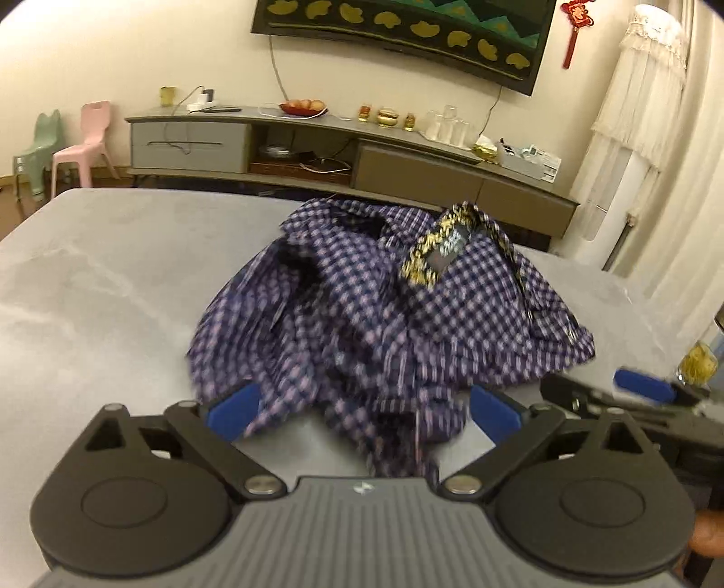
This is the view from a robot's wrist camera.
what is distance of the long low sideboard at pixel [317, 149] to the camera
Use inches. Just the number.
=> 56.1
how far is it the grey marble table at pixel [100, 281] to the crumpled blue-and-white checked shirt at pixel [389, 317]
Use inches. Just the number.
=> 13.9
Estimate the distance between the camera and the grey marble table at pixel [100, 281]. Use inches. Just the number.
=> 12.6
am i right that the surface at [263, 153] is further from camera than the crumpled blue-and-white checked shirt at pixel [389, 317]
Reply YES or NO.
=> YES
